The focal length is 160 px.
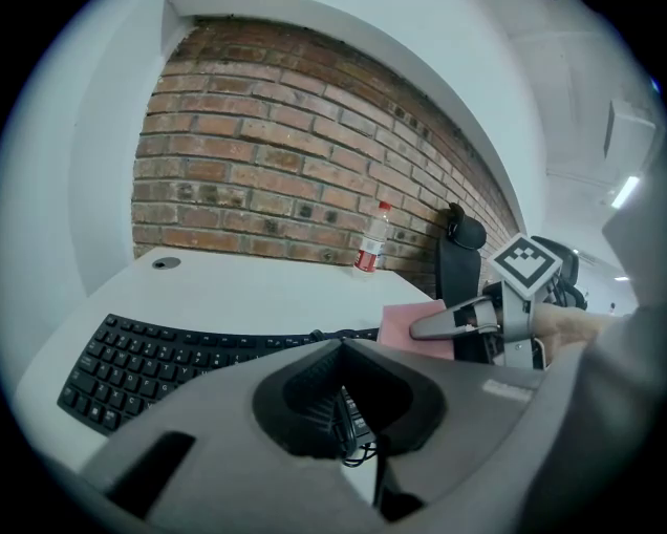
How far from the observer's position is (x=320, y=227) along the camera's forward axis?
1.497 feet

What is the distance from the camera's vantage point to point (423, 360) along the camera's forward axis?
0.066m

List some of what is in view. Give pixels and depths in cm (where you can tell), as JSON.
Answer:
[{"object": "thin black cable", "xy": [362, 461]}, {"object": "cloth", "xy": [405, 324], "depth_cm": 20.3}, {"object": "keyboard", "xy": [144, 355]}]

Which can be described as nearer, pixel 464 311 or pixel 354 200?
pixel 464 311

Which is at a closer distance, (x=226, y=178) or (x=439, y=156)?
(x=226, y=178)

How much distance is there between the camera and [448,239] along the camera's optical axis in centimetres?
50.8

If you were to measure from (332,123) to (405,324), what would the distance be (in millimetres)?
507

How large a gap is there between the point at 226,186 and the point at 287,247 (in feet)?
0.757

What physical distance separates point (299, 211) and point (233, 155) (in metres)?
0.224

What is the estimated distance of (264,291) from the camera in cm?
29.3

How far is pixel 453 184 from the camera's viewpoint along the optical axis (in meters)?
0.571

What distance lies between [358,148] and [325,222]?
244 mm

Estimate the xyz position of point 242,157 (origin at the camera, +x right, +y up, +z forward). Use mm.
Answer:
(-225, 267, 315)

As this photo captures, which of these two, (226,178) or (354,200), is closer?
(226,178)

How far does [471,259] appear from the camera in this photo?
1.976 ft

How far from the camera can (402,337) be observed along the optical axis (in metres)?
0.196

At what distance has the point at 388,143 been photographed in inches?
16.32

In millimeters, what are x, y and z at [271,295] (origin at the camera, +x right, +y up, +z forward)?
(-117, -53, 286)
